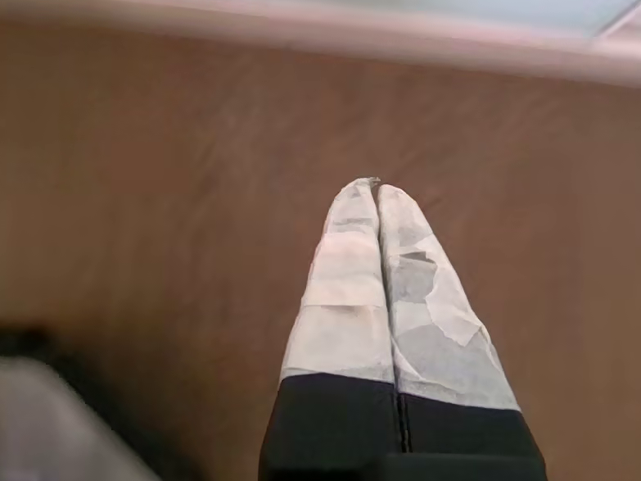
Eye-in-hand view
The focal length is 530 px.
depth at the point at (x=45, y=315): 69 cm
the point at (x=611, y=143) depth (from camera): 74 cm
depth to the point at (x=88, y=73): 72 cm
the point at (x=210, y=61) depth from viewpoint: 72 cm
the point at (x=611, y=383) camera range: 73 cm
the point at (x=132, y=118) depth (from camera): 71 cm
